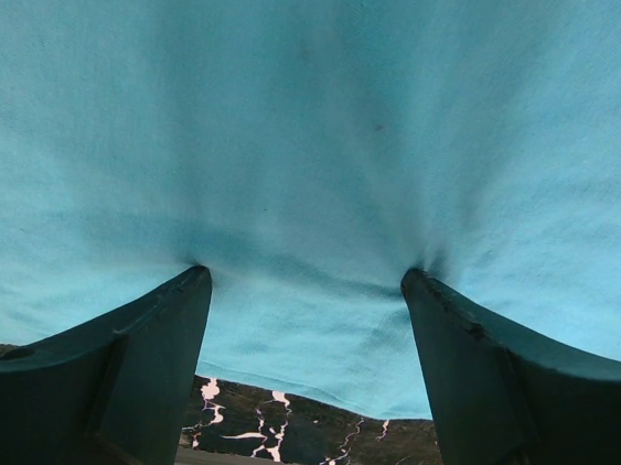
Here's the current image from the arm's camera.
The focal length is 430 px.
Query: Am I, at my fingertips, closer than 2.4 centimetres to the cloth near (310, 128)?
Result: No
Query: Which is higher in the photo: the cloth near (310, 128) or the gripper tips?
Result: The cloth near (310, 128)
